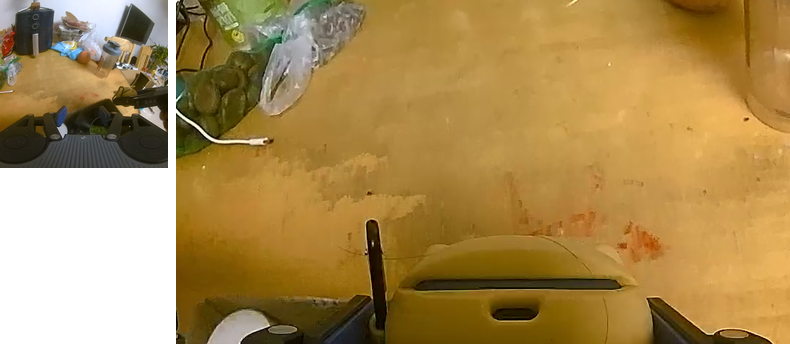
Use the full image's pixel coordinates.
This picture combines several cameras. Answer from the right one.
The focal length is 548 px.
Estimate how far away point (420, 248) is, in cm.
36.3
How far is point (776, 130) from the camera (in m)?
0.344
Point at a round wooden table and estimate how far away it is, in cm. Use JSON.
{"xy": [516, 107], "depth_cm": 42.4}
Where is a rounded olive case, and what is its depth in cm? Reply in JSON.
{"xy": [519, 324], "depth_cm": 11.3}
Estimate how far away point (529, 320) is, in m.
0.116
